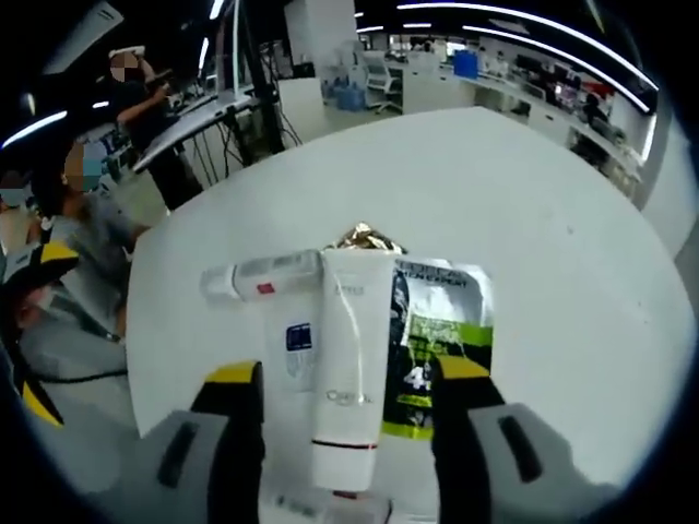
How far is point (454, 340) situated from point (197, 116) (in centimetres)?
62.5

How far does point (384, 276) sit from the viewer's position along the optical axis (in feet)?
0.588

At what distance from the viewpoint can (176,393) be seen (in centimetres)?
14.5

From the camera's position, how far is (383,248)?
0.227 meters

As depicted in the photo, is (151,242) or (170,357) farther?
(151,242)

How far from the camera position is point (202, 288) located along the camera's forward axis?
0.634ft

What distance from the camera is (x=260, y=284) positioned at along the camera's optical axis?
0.190 meters

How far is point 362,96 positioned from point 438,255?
349.0 cm

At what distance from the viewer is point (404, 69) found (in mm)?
1912

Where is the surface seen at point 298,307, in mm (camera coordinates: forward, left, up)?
(195, 43, -41)

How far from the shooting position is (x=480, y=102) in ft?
5.974

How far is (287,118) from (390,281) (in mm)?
1883

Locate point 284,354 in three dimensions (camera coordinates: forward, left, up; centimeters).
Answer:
(16.9, 5.1, -7.6)

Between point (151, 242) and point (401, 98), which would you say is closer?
point (151, 242)

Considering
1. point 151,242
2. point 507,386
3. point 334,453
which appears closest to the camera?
point 334,453

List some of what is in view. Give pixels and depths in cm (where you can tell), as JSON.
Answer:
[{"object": "long white tube", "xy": [347, 360], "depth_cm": 13.6}, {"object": "standing person", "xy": [137, 98]}, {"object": "red label", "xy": [265, 289], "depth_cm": 19.6}, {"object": "blue label", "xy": [295, 344], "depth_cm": 17.3}, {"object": "gold scrap", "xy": [366, 235], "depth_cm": 24.1}, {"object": "green sachet", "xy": [442, 328], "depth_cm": 16.6}]

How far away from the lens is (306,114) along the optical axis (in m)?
1.633

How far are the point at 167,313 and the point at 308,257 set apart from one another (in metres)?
0.190
